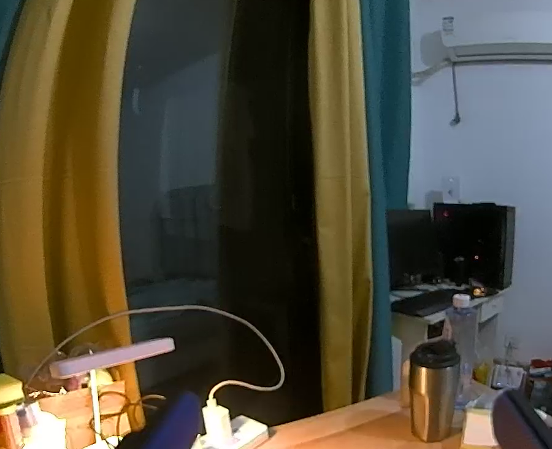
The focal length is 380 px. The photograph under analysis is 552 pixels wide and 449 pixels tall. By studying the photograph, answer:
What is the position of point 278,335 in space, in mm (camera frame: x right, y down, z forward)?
(3, 386, 1287)

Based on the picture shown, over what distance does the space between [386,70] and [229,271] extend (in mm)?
1257

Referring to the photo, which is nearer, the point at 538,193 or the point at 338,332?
the point at 338,332

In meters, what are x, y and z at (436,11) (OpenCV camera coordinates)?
(0.990, -1.509, 2.111)

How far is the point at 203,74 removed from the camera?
1.171m

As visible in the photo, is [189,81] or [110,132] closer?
[110,132]

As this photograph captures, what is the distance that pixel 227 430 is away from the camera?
0.564 metres

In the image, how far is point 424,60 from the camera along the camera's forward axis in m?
2.176

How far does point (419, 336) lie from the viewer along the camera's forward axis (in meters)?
1.300

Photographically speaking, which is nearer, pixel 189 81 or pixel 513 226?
pixel 189 81

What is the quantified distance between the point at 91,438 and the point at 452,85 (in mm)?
2469

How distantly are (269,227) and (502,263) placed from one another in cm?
120.4

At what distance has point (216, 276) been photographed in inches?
46.22

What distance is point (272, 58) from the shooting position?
138.6 cm

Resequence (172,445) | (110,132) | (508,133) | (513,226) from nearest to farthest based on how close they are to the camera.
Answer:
1. (172,445)
2. (110,132)
3. (513,226)
4. (508,133)

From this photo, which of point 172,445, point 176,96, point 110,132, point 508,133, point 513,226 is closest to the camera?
point 172,445

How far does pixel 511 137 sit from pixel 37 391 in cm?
237.3

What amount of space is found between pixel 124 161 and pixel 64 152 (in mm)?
331

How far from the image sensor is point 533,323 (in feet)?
5.828

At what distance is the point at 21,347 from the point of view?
0.513 m

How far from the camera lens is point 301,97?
53.61 inches

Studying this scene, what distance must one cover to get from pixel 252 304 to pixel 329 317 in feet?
0.941

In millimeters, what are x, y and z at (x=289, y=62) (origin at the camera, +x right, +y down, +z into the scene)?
(29, -648, 1405)
